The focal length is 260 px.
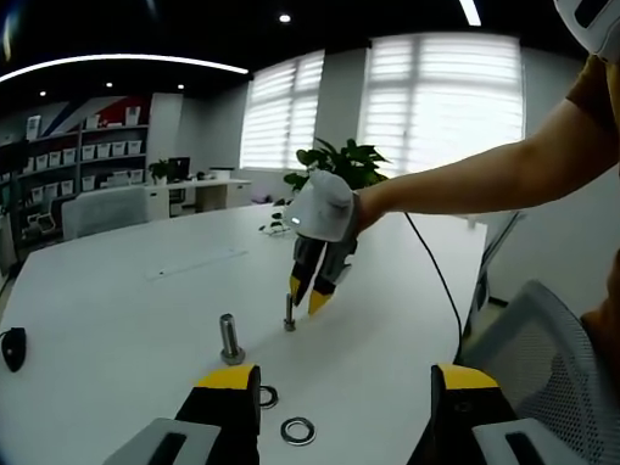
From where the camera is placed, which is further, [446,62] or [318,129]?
[318,129]

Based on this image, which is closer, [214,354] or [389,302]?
[214,354]

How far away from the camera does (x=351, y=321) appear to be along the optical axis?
419 millimetres

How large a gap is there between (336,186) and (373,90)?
2.689 meters

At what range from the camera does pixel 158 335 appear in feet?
1.081

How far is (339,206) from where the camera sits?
273 millimetres

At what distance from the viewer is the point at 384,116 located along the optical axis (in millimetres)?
2391

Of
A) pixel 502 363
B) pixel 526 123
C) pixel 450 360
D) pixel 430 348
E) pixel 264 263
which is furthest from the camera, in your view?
pixel 526 123

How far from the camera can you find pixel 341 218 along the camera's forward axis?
11.18 inches

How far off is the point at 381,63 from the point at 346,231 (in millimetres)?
2803

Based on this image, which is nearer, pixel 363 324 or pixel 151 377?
pixel 151 377

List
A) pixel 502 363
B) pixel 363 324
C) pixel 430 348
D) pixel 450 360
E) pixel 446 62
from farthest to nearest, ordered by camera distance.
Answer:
1. pixel 446 62
2. pixel 363 324
3. pixel 430 348
4. pixel 450 360
5. pixel 502 363

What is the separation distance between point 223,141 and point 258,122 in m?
0.955

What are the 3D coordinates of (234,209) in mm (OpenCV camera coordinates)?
(-415, -128, 1374)

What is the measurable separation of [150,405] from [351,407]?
237 mm

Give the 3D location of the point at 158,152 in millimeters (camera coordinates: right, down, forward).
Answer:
(-2745, -1484, 3943)

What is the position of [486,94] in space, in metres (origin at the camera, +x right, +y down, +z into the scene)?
(1.515, -1.299, 1.665)

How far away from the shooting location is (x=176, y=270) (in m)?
0.567

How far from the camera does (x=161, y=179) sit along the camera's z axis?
2.361 m

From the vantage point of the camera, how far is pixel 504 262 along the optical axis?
166.9 cm

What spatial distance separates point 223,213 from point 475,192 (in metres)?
1.187

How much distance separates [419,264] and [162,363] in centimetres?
70.7

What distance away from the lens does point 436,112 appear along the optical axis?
2.029 metres
